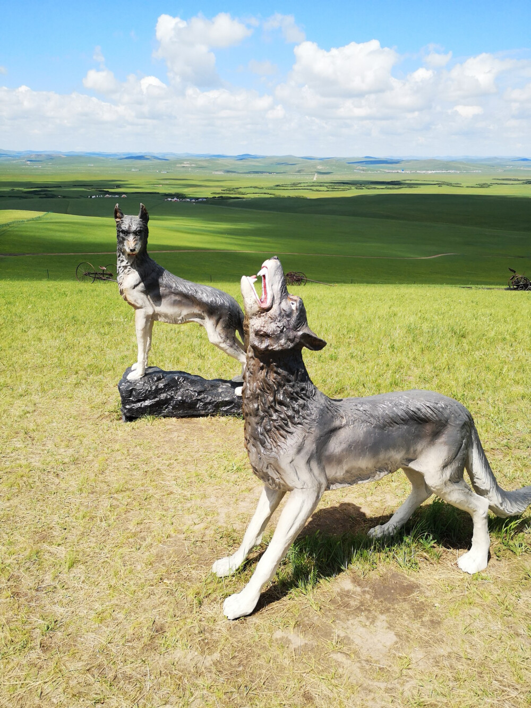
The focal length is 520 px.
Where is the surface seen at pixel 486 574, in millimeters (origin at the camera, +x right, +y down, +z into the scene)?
(1956, 1954, 4574)

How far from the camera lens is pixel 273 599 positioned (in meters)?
4.32

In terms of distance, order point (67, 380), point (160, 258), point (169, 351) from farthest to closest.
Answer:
1. point (160, 258)
2. point (169, 351)
3. point (67, 380)

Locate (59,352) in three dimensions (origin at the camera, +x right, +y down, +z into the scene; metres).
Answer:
(-4.47, -0.02, 11.20)

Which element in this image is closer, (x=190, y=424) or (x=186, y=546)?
(x=186, y=546)

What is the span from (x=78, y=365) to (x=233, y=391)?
3.86 meters

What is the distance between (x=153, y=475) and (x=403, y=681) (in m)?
3.85

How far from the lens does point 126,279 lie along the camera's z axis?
7848 mm

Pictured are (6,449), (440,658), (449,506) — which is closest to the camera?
(440,658)

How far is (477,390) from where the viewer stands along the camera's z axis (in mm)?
9453

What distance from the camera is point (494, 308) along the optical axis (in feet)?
57.6

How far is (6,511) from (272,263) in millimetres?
4254

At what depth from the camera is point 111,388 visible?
9461 millimetres

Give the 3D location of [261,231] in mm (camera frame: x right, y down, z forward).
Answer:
(-394, -12095, 51094)

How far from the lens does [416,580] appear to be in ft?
14.9

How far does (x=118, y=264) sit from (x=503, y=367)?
788 cm

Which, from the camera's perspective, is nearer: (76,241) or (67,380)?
(67,380)

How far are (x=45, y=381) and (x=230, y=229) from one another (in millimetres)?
43861

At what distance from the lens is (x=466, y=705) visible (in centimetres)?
334

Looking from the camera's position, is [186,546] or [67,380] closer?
[186,546]

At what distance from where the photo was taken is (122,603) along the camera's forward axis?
4.25m

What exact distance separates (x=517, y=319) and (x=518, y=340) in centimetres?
285

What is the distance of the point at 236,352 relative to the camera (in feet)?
27.2
